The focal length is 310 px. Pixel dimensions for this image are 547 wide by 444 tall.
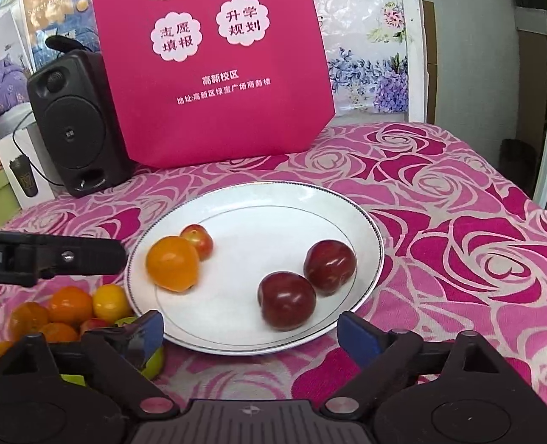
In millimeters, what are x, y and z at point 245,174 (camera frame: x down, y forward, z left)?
(-60, 391, 34)

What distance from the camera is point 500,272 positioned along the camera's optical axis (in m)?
0.20

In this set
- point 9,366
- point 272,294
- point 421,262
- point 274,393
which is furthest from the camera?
point 421,262

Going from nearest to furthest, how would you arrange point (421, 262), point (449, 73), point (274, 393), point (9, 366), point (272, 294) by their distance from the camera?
point (9, 366)
point (274, 393)
point (272, 294)
point (421, 262)
point (449, 73)

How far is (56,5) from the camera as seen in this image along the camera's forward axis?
0.36m

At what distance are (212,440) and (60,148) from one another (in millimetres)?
492

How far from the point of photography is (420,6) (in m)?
0.43

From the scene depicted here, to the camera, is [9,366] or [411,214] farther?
[411,214]

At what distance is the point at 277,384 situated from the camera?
16.2cm

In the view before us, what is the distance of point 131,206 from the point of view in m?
0.37

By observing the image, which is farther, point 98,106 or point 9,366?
point 98,106

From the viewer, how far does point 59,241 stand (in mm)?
122

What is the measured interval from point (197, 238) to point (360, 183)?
0.614 feet

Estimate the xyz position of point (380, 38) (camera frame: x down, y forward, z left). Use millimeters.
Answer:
(-318, 459, -190)

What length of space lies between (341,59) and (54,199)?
0.56 metres

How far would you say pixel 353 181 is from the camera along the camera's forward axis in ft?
1.13

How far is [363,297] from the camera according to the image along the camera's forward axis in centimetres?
18.3

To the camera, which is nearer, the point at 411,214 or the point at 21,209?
the point at 411,214

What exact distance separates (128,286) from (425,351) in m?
0.20

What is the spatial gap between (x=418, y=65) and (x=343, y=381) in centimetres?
55.2

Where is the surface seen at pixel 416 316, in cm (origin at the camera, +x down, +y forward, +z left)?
(6.2, 18.9, -9.6)

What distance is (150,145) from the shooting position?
16.11 inches

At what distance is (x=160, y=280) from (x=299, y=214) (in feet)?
0.47
